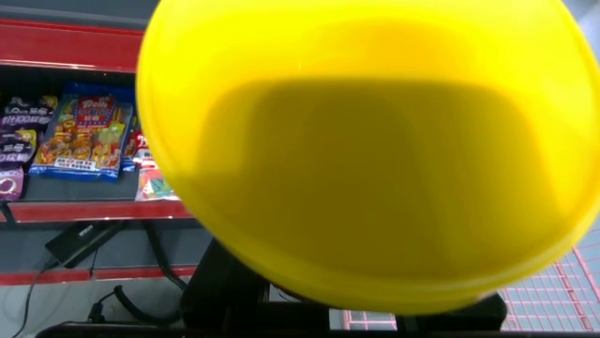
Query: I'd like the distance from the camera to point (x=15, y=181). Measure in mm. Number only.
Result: 595
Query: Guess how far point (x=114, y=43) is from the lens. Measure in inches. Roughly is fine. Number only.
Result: 11
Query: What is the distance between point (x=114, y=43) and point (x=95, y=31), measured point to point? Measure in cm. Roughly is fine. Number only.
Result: 2
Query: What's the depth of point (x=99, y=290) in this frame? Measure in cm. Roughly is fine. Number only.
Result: 94
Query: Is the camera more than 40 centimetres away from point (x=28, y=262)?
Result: yep
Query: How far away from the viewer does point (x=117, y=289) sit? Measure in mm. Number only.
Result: 916
